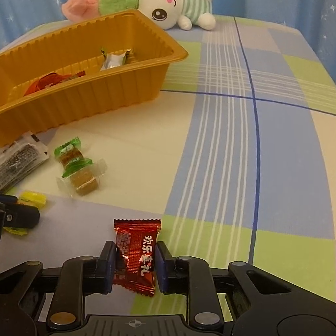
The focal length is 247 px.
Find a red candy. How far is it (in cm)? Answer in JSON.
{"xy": [137, 252], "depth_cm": 14.2}
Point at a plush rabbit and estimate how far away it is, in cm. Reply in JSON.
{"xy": [162, 3], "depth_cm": 38.0}
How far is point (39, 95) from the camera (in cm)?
21.1
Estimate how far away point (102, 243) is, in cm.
18.4
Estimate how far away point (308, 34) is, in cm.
49.2
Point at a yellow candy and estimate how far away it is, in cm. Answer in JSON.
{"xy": [33, 198], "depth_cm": 20.8}
